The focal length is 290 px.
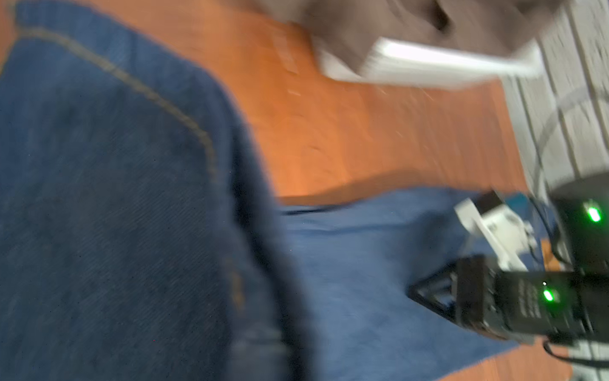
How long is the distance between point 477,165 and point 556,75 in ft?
0.92

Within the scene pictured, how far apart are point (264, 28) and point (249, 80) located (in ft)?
0.23

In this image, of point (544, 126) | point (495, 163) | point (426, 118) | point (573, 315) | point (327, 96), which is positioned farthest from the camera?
point (544, 126)

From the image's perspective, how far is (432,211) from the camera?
1.329 ft

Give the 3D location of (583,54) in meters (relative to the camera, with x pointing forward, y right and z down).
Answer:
(0.597, 0.511, -0.232)

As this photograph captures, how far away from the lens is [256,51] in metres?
0.33

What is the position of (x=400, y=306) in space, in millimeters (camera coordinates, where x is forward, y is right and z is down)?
(350, 115, 134)

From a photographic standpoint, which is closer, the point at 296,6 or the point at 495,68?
the point at 296,6

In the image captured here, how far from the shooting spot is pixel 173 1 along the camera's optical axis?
294 mm

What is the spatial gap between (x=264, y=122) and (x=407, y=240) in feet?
0.75

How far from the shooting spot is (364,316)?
322 mm

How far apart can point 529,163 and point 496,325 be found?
0.48 m

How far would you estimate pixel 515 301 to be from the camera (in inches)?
10.74

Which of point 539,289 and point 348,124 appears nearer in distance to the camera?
point 539,289

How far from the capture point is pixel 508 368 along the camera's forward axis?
0.46 m

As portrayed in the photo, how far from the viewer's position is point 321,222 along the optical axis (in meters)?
0.32

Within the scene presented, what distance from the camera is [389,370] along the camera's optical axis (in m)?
0.32
